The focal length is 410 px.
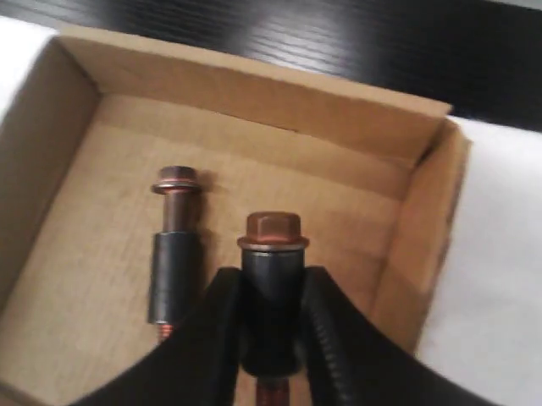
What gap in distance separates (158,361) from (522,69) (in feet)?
0.623

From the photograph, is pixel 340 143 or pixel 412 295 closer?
pixel 412 295

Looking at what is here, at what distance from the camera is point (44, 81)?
0.577 feet

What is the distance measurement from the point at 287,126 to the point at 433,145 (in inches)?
2.41

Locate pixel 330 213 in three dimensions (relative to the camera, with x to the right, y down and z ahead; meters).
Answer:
(0.025, 0.013, 0.175)

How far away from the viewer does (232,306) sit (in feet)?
0.312

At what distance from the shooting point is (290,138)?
7.33 inches

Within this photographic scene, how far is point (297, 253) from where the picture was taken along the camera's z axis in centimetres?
10.9

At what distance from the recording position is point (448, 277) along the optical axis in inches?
6.43

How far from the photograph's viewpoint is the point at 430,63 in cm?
19.0

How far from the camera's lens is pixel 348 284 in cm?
16.7

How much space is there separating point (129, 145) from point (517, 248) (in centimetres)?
17.1

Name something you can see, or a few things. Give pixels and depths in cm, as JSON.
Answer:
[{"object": "box floor", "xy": [118, 245], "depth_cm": 18.4}]

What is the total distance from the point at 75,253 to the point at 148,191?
0.041 meters

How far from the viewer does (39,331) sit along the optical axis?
0.583 feet

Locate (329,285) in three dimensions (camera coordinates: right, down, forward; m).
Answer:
(0.014, 0.026, 0.104)

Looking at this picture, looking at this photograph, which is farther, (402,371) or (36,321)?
(36,321)

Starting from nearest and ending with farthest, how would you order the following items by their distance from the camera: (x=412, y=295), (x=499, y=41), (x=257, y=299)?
1. (x=257, y=299)
2. (x=412, y=295)
3. (x=499, y=41)
